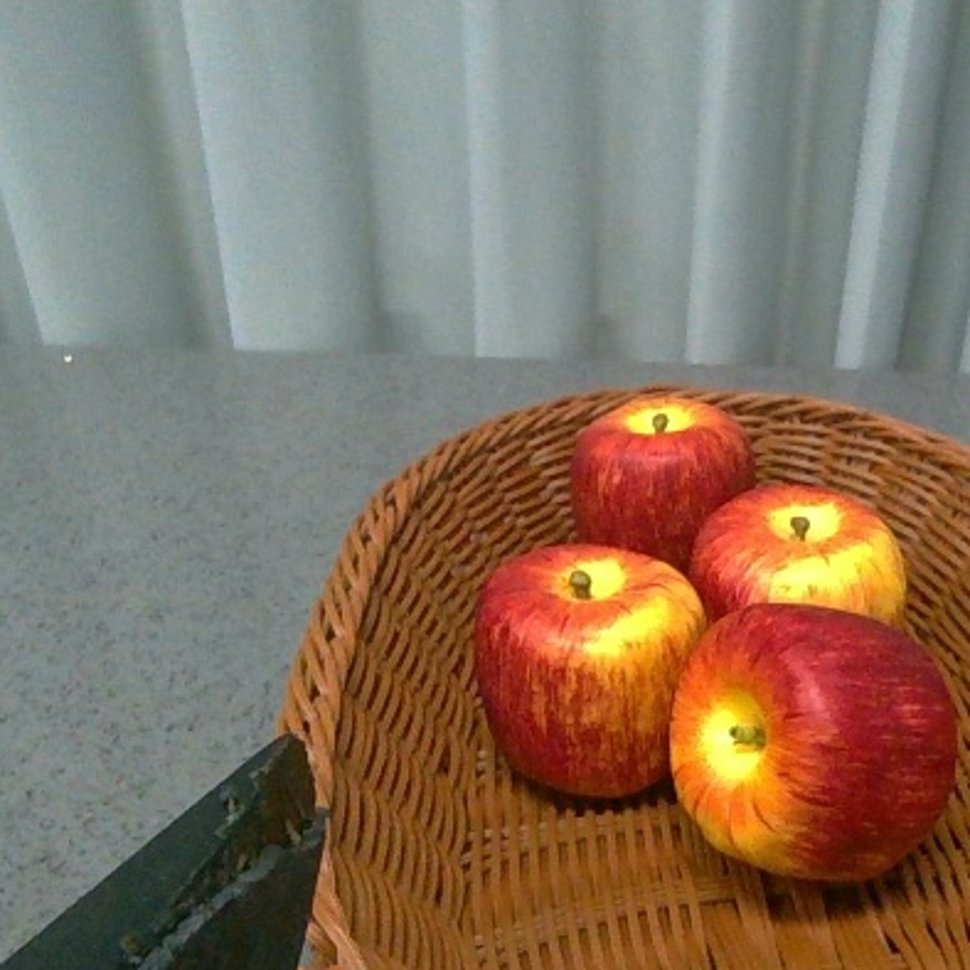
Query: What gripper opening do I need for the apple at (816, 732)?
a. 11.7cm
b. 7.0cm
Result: b.
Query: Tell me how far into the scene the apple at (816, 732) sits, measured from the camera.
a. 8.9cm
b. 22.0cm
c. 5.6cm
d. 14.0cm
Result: b.
